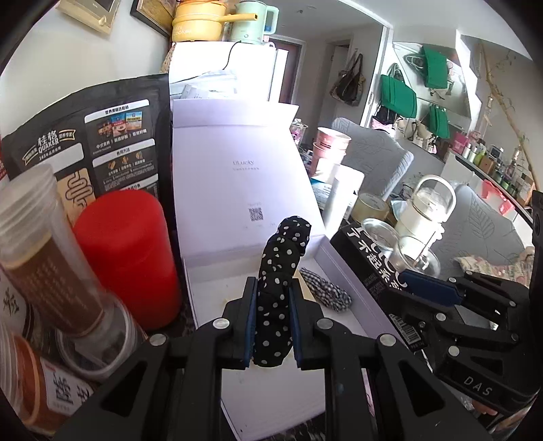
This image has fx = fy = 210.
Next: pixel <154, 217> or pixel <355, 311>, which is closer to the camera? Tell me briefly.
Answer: Comparing how far pixel <154, 217> and pixel <355, 311> are from the camera, the nearer is pixel <154, 217>.
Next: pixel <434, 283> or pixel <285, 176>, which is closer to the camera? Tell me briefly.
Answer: Comparing how far pixel <434, 283> and pixel <285, 176> are from the camera, the nearer is pixel <434, 283>.
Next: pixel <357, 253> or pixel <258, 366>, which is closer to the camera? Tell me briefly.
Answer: Comparing how far pixel <357, 253> and pixel <258, 366> are from the camera, the nearer is pixel <357, 253>.
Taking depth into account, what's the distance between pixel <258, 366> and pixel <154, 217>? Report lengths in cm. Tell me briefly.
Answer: From pixel <258, 366> to pixel <154, 217> it is 19.7 centimetres.
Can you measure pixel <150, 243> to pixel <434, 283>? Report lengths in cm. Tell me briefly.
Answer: Taking depth into account, pixel <150, 243> and pixel <434, 283> are 23.1 centimetres apart.
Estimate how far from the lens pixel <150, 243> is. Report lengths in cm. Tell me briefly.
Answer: Measured from the camera, pixel <150, 243> is 15.8 centimetres away.
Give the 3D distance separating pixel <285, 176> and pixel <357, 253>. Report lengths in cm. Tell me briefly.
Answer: The distance of pixel <285, 176> from pixel <357, 253> is about 22.4 centimetres.
